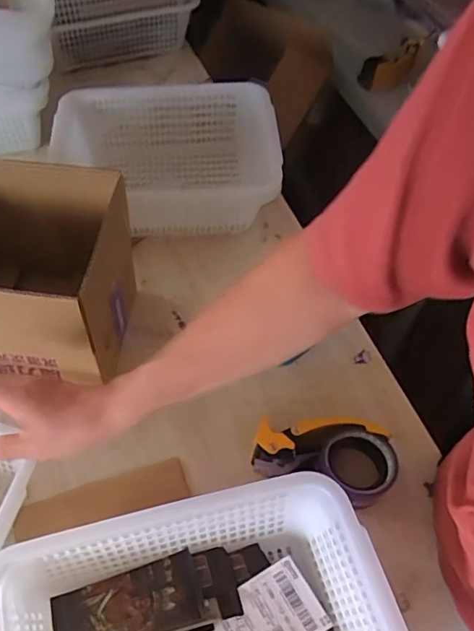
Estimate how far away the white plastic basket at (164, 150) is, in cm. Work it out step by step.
Endpoints: (50, 160), (282, 150)
Actual size ≈ 38.5 cm
Apparent size = √((282 - 50)² + (160 - 150)²) = 232 px
Focal length ≈ 520 px
Distance = focal length × actual size / apparent size = 520 × 38.5 / 232 = 86.3 cm
